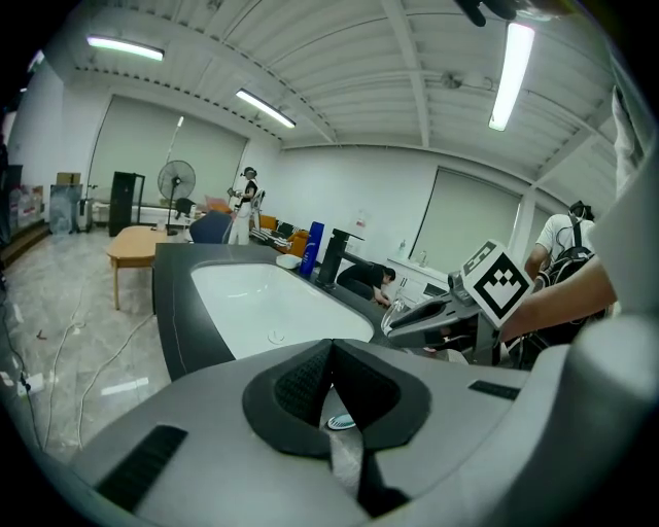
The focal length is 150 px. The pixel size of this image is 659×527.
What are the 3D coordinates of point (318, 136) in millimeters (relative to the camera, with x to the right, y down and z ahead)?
(-290, -2983, 3060)

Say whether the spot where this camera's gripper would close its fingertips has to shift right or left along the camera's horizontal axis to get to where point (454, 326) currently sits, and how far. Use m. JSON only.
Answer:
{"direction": "right", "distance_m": 0.137}

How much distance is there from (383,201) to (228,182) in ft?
12.27

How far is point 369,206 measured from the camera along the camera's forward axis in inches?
109.77

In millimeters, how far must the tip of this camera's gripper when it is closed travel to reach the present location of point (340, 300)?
330

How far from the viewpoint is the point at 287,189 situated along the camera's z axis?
12.347 feet

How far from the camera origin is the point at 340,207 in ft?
10.10

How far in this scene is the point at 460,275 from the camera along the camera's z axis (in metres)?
0.17

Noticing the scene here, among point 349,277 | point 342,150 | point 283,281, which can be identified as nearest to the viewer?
point 283,281

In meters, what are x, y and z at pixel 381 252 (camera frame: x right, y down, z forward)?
(0.911, -0.185, 2.730)

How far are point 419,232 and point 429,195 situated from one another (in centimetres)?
66.7

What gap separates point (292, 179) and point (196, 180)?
2344 mm

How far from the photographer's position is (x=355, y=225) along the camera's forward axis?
2.40 meters

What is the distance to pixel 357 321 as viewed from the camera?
35.1cm

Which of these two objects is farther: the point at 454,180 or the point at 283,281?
the point at 454,180

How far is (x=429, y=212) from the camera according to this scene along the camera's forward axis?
2320 millimetres

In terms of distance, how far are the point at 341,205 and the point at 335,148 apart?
1.41 metres

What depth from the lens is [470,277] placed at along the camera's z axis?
14.2cm

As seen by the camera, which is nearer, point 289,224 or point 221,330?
point 221,330

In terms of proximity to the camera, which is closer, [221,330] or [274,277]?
[221,330]

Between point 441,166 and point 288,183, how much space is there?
344.7 cm

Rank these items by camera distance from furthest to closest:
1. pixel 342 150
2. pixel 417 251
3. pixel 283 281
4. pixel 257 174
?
1. pixel 257 174
2. pixel 342 150
3. pixel 417 251
4. pixel 283 281

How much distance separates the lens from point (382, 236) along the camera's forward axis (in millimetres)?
2707

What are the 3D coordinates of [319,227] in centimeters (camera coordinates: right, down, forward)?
(-3.8, -11.7, 51.1)

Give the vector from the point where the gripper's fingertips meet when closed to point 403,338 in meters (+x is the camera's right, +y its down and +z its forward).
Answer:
(0.089, 0.048, 0.077)

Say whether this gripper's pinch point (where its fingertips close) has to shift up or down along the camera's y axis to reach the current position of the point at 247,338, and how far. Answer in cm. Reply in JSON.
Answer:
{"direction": "down", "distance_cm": 6.6}

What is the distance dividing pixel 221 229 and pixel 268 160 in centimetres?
386.9
